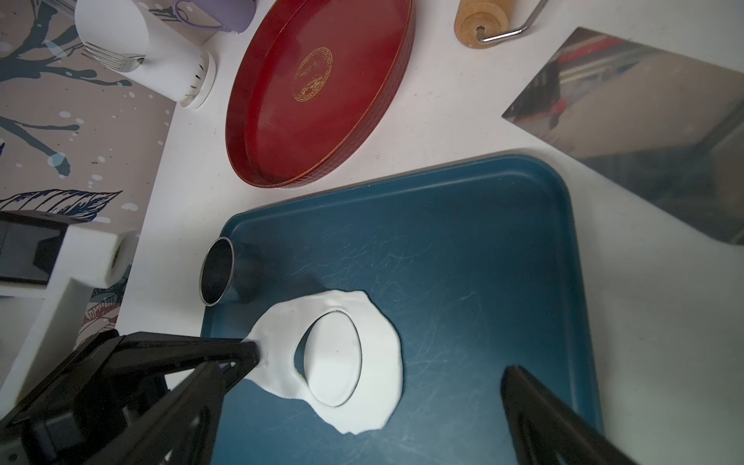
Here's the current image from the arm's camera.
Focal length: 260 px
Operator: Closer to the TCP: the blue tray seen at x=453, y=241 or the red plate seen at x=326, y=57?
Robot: blue tray
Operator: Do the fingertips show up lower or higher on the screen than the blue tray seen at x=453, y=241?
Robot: lower
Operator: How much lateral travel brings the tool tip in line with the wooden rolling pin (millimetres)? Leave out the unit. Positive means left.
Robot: -74
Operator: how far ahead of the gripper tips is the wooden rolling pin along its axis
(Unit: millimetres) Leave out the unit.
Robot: 174
